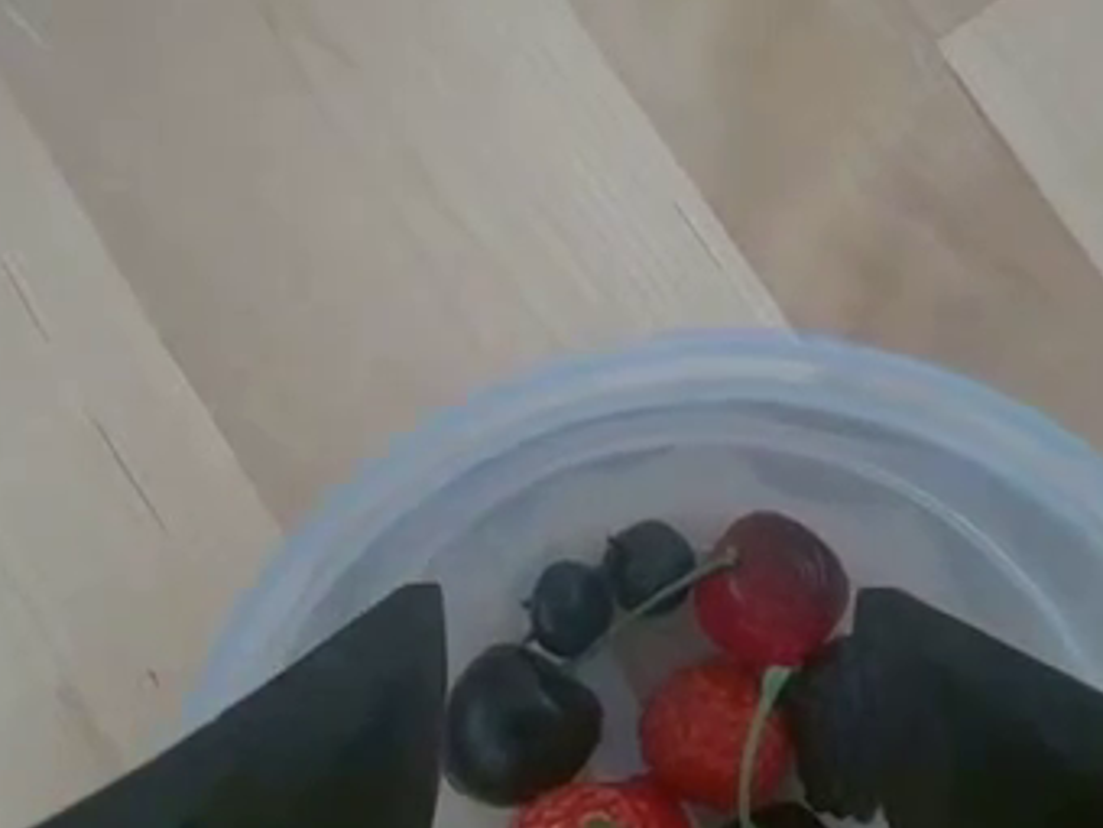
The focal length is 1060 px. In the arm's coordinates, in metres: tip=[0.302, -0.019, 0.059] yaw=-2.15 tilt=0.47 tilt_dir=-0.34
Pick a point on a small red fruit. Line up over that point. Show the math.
Small red fruit: pixel (695, 712)
Where the gripper would land: (679, 620)
Gap right in the picture: about 0.003 m
Gap up in the picture: about -0.012 m
Picture right, in the arm's axes = (cos(yaw), sin(yaw)) = (cos(-2.15), sin(-2.15)) = (-0.547, -0.837)
Picture up, in the arm's axes = (-sin(yaw), cos(yaw)) = (0.837, -0.547)
Move = gap right * picture right + gap up * picture up = 0.003 * (-0.547, -0.837) + (-0.012) * (0.837, -0.547) = (-0.012, 0.004) m
Target = tip + move = (0.302, -0.019) + (-0.012, 0.004) = (0.290, -0.015) m
Distance to move = sqrt((-0.012)^2 + 0.004^2) = 0.013 m
Lined up before the move (within 0.02 m)? 0.013 < 0.02, so yes
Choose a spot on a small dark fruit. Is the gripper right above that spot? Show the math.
Small dark fruit: pixel (566, 602)
Where the gripper would land: (679, 620)
Gap right in the picture: about -0.016 m
Gap up in the picture: about 0.003 m
Picture right, in the arm's axes = (cos(yaw), sin(yaw)) = (cos(-2.15), sin(-2.15)) = (-0.547, -0.837)
Picture up, in the arm's axes = (-sin(yaw), cos(yaw)) = (0.837, -0.547)
Move = gap right * picture right + gap up * picture up = -0.016 * (-0.547, -0.837) + 0.003 * (0.837, -0.547) = (0.011, 0.012) m
Target = tip + move = (0.302, -0.019) + (0.011, 0.012) = (0.313, -0.007) m
Distance to move = sqrt(0.011^2 + 0.012^2) = 0.016 m
Lined up (within 0.02 m)? 0.016 < 0.02, so yes
